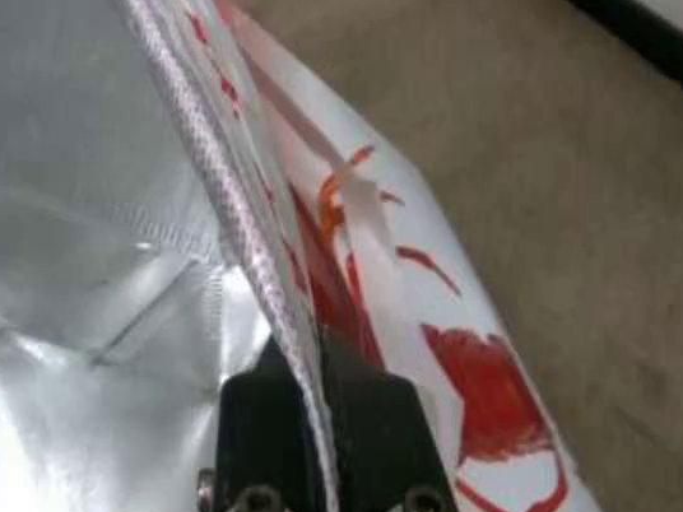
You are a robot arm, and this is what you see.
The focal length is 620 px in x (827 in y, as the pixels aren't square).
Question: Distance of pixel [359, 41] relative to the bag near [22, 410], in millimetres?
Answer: ~933mm

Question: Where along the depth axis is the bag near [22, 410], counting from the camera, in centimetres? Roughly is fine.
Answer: ~24cm

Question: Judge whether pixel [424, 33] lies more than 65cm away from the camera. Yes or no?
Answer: yes

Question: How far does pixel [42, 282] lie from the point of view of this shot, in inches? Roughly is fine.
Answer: ~10in

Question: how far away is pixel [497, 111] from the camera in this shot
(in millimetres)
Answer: ~963mm

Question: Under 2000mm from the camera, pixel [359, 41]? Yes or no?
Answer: yes

